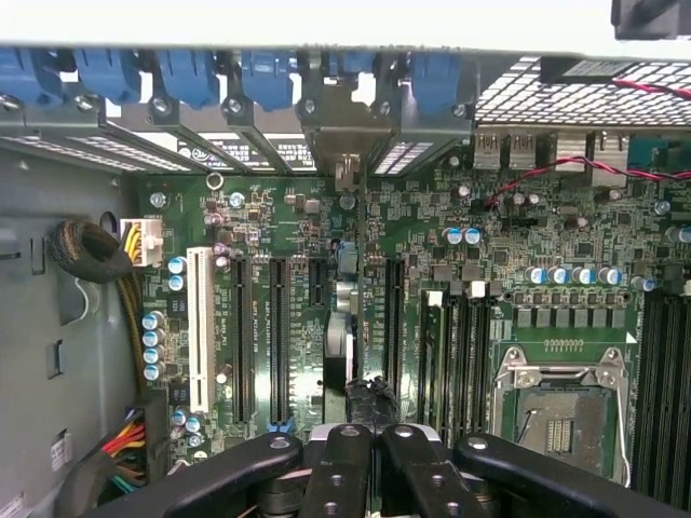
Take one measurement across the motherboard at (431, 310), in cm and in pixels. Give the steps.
True size ~ 27.4 cm
Edge pixels: (143, 295), (641, 322)
Size in the image = sqrt((641 - 143)**2 + (322 - 295)**2) = 499 px
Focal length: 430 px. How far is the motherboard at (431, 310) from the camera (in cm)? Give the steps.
Depth = focal length * true size / size in the image = 430 * 27.4 / 499 = 23.6 cm
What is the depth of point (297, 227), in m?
0.227
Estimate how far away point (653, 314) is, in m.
0.231
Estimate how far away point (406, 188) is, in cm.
22.6
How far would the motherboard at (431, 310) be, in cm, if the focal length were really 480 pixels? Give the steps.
Depth = focal length * true size / size in the image = 480 * 27.4 / 499 = 26.4 cm
